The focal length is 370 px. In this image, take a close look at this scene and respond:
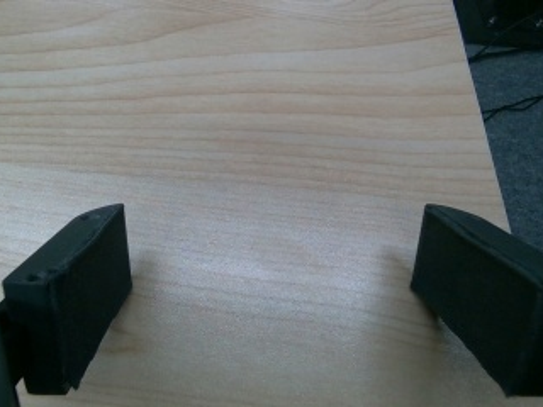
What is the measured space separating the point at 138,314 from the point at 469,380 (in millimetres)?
89

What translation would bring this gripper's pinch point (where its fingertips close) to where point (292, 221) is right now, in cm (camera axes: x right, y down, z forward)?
(0.7, -0.3, 0.3)

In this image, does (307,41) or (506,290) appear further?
(307,41)

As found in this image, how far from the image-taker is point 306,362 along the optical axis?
0.318 feet

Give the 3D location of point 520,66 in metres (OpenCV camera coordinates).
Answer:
(0.723, -0.400, 1.135)

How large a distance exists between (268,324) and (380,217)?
48mm

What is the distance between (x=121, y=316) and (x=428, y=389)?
8.3 cm

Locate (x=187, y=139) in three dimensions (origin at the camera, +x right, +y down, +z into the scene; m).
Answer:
(-0.029, -0.022, 0.126)

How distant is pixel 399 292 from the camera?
0.353ft

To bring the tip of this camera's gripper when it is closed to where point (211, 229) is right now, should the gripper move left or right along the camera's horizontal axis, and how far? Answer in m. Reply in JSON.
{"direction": "left", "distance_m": 0.018}

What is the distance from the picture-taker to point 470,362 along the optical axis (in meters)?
0.101

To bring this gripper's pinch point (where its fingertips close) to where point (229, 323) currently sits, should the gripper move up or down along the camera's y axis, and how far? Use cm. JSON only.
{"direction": "down", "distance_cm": 2.4}

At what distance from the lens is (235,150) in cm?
12.6

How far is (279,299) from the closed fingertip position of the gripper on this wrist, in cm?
2.1

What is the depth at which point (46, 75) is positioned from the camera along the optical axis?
13.6cm

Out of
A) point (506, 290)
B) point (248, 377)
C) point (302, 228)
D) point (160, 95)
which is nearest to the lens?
point (506, 290)

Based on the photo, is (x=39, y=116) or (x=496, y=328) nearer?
(x=496, y=328)

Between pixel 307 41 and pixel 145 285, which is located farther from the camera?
pixel 307 41

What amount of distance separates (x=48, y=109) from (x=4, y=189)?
0.113 ft

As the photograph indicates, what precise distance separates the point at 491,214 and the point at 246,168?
7.9cm

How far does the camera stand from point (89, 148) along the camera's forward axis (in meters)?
0.121

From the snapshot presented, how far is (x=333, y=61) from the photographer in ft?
0.489

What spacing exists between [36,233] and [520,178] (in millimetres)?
1087

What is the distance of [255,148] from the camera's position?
5.00 inches

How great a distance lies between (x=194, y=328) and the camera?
0.098 metres

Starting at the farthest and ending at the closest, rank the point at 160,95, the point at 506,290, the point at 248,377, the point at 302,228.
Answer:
1. the point at 160,95
2. the point at 302,228
3. the point at 248,377
4. the point at 506,290

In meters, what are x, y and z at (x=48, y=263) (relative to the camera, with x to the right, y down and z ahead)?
(-0.039, 0.011, 0.062)
